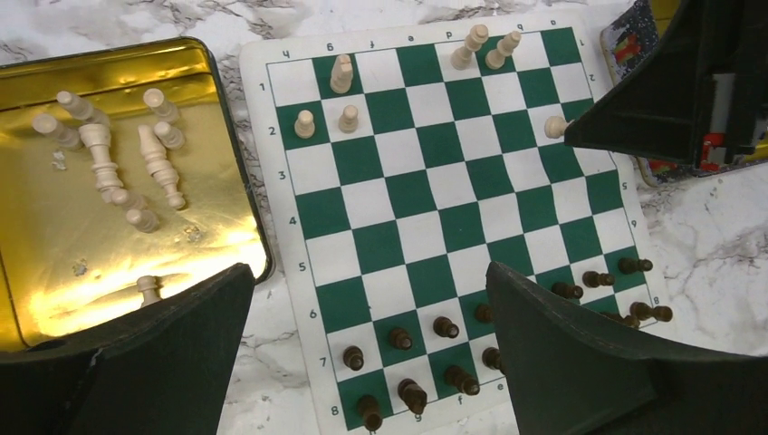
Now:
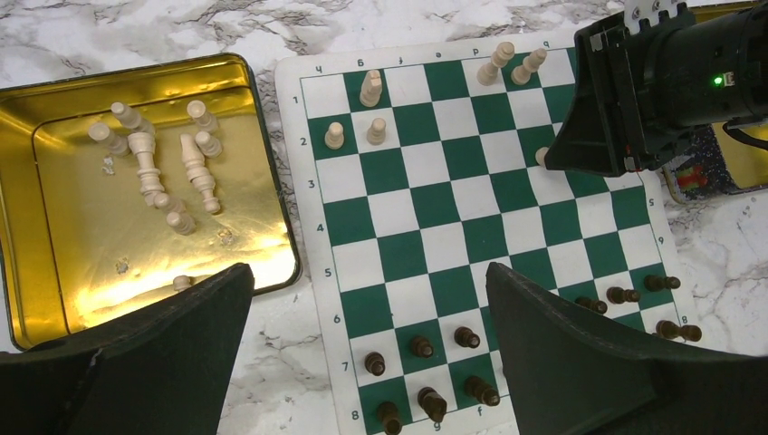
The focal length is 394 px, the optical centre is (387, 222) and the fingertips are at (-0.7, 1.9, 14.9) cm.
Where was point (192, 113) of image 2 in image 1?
[149, 103]
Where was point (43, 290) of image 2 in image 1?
out of view
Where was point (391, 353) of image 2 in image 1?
[370, 347]
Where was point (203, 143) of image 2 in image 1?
[163, 134]
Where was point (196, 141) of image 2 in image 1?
[156, 132]
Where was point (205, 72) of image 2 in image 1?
[162, 57]
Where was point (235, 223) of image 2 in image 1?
[202, 218]
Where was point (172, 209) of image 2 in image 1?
[132, 206]
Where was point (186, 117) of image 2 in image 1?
[143, 107]
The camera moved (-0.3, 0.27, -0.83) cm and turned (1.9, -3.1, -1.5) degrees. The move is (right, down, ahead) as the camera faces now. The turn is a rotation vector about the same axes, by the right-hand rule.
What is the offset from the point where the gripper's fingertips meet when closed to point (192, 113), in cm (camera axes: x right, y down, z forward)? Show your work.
Same point in image 1: (149, 103)
Lens distortion: small
Corrected for the turn = (149, 103) rotated by (-1.9, 3.1, 1.5) degrees = (182, 115)
Disparity in x = 182 − 192 = -10 px
Pixels from centre = 182 − 387 = -205 px
Depth = (focal length × move right − pixels from centre × move ahead) / disparity = (394 × (-0.3) − (-205) × (-0.83)) / (-10) = (-118.2 − 170.15) / (-10) = -288.35 / (-10) = 28.8 cm
Right of the camera = (x − centre x) × depth / focal length = (192 − 387) × 28.8 / 394 = -14.3 cm
Down from the camera = (y − centre y) × depth / focal length = (113 − 222) × 28.8 / 394 = -8.0 cm
From the fingertips = (right, down, depth) − fingertips = (-14.3, -8.0, 28.8) − (-0.7, 1.9, 14.9) = (-13.6, -9.9, 13.9) cm
If I closed now, would that point be between the fingertips? no
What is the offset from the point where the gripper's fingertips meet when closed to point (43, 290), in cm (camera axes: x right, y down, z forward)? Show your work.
Same point in image 1: out of view, so can't triangulate
Depth by eye ≈ 26.7 cm
Right of the camera ≈ -23.7 cm
Down from the camera ≈ 4.7 cm
From the fingertips = (right, down, depth) − fingertips = (-23.7, 4.7, 26.7) − (-0.7, 1.9, 14.9) = (-23.0, 2.8, 11.8) cm
If I closed now, would that point be between the fingertips? no
